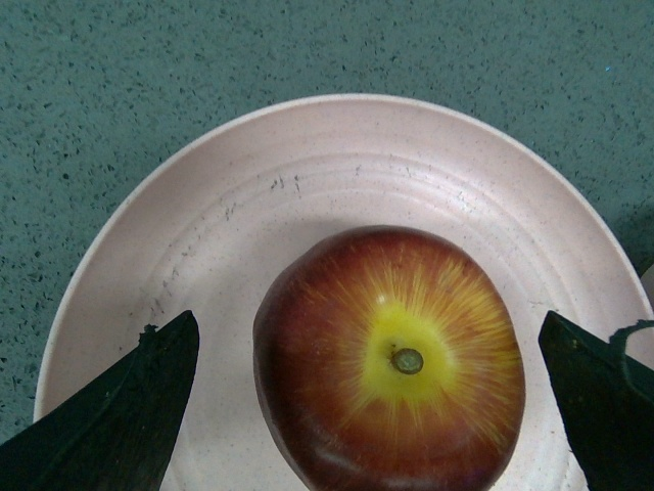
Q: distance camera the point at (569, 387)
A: 8.9 centimetres
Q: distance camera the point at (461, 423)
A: 9.2 centimetres
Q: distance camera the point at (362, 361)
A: 9.5 centimetres
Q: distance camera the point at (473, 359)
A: 9.6 centimetres
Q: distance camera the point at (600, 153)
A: 21.1 centimetres
